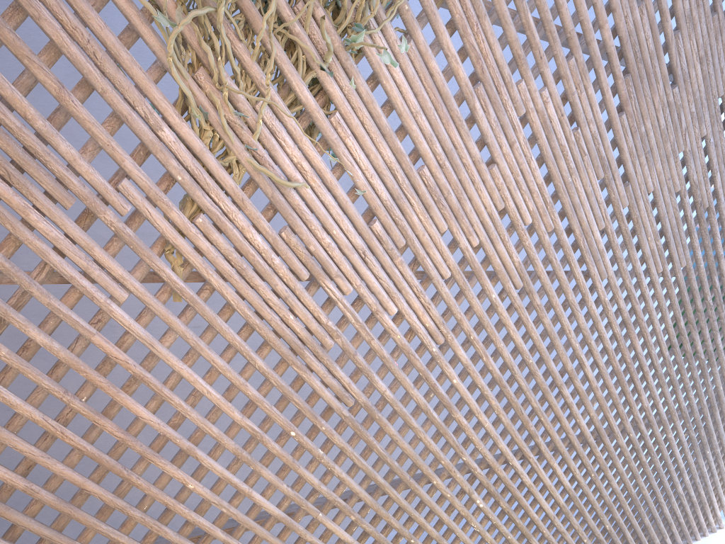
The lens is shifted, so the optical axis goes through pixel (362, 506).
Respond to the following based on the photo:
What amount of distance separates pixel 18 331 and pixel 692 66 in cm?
300

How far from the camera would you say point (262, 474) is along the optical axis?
181cm

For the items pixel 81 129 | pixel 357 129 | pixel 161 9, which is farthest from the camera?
pixel 81 129

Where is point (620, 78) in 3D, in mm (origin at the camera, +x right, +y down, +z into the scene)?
(941, -1558, 2124)

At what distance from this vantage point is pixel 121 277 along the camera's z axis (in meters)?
1.40

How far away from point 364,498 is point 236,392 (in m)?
0.60

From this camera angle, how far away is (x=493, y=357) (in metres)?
2.32

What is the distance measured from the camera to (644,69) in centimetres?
219

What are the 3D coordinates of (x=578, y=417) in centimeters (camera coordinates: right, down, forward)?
(100, -41, 268)

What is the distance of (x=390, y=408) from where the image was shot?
12.0 ft

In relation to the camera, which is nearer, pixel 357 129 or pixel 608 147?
pixel 357 129

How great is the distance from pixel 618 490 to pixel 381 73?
2.29m

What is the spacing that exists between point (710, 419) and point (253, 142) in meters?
3.10

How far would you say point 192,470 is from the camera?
3169 millimetres

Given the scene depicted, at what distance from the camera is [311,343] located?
5.75ft

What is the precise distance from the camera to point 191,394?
1663 mm

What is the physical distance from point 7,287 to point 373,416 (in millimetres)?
1744

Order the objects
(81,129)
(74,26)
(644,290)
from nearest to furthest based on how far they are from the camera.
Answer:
(74,26) < (81,129) < (644,290)

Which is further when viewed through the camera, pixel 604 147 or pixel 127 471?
pixel 604 147

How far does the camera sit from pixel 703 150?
8.38ft

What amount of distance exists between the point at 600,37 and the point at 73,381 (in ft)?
11.7

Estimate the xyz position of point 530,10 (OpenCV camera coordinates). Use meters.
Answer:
(0.54, -1.60, 1.87)

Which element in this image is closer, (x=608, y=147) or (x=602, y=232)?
(x=608, y=147)
